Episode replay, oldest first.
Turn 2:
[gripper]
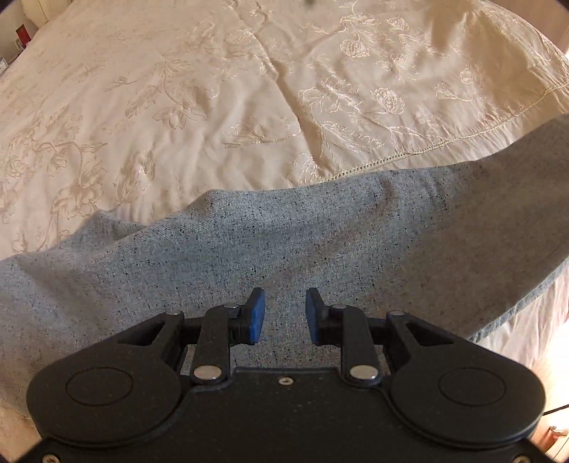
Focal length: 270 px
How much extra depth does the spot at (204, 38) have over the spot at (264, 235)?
approx. 14.0 centimetres

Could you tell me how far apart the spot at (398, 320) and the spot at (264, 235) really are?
approx. 12.6 centimetres

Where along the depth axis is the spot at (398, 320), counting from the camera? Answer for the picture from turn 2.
approx. 8.6 centimetres

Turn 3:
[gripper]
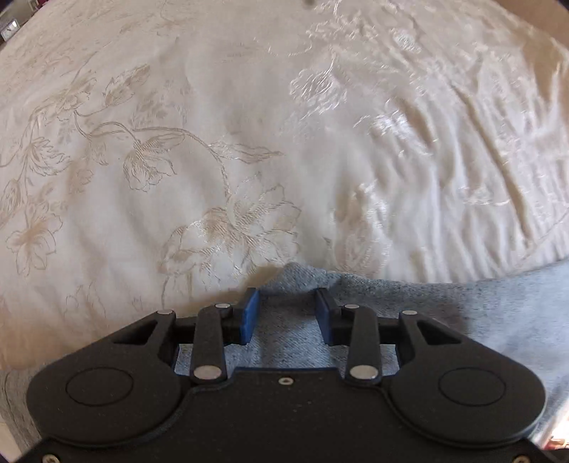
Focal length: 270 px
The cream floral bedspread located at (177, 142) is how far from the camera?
approx. 19.0 centimetres

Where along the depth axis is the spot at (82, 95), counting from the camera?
approx. 19.7 centimetres

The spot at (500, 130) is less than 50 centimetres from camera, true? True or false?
true

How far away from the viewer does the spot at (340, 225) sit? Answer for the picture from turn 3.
approx. 18.4 centimetres

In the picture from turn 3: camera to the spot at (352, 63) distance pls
approx. 23.6 centimetres

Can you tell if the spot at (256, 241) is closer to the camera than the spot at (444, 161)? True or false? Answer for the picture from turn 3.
true

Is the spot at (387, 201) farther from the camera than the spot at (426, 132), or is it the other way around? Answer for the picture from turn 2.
the spot at (426, 132)

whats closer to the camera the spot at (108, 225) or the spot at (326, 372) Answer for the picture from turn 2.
the spot at (326, 372)

